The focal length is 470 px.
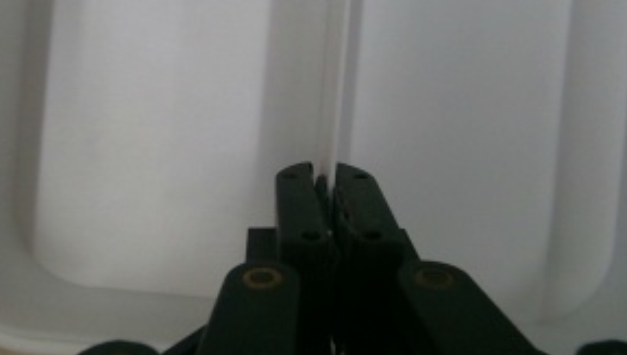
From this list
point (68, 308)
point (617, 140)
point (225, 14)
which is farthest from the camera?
point (617, 140)

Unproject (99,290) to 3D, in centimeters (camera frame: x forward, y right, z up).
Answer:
(11.9, -5.6, -3.0)

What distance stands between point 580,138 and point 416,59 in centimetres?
5.5

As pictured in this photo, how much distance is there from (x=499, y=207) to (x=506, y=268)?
0.058ft

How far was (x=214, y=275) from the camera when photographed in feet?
0.415

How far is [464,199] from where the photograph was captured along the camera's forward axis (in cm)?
13.9

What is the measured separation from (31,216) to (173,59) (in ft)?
0.183

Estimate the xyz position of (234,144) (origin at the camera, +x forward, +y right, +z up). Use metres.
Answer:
(0.128, -0.022, 0.009)

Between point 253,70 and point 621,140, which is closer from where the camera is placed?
point 253,70

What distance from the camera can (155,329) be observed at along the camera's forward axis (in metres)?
0.101

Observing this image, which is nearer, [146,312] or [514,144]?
[146,312]

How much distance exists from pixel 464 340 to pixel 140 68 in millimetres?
103

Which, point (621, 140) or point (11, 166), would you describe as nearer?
point (11, 166)

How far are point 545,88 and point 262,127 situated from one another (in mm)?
84

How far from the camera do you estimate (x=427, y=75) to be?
0.136 meters

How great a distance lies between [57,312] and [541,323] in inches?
5.11

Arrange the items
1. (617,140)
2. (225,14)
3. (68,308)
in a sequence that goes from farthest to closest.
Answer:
1. (617,140)
2. (225,14)
3. (68,308)

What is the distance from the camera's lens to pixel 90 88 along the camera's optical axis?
0.121 meters

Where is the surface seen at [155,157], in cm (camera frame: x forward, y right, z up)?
(12.4, -4.3, 0.5)

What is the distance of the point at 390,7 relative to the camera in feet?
0.437

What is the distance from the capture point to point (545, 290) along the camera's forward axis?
0.143m

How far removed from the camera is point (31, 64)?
117 millimetres

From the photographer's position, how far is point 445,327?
0.207ft
